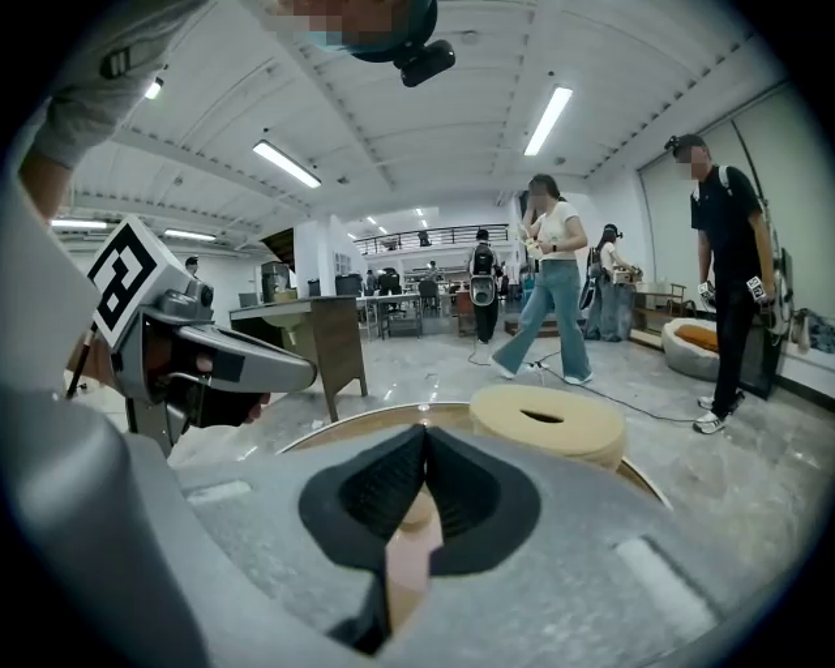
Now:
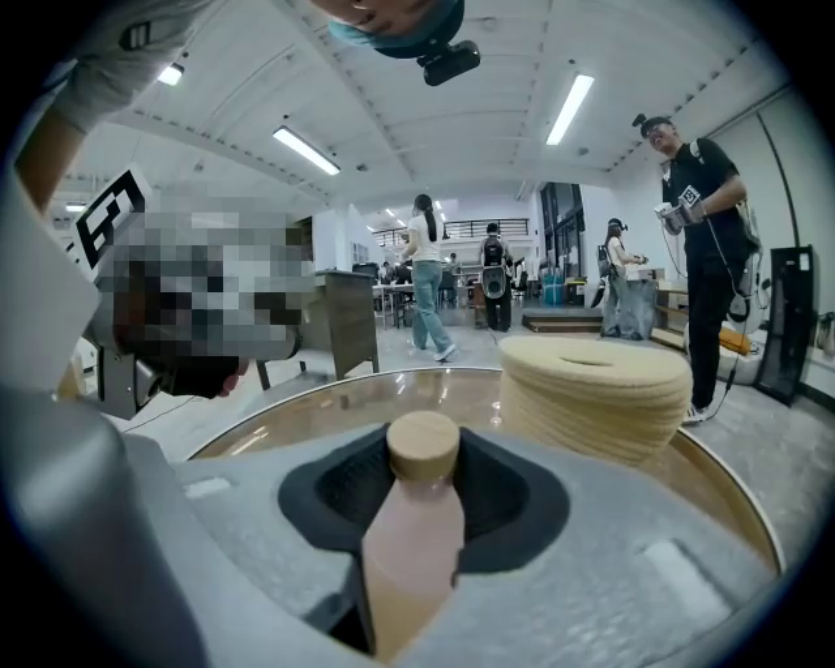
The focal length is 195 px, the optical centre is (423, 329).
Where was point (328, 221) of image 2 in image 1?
[309, 231]
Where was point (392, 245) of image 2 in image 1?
[374, 253]
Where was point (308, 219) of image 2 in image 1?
[289, 230]
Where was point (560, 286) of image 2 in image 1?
[540, 290]
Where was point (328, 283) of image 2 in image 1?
[313, 309]
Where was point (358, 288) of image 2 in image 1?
[343, 311]
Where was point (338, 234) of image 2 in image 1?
[320, 245]
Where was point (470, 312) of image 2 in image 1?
[454, 320]
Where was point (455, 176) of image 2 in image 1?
[436, 187]
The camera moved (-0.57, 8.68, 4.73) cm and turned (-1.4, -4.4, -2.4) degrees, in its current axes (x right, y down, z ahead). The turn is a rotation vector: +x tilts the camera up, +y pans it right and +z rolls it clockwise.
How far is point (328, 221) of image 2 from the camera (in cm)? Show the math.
Same point in image 1: (309, 231)
Lens distortion: too large to triangulate
Depth by eye ≈ 433.6 cm
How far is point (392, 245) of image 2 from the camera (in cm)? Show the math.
Same point in image 1: (374, 253)
Lens distortion: small
Corrected for the turn = (374, 253) rotated by (1.4, 4.4, 2.4) degrees = (393, 247)
Parallax in y = 247 − 245 = 2 px, too small to triangulate
Depth by eye ≈ 568.9 cm
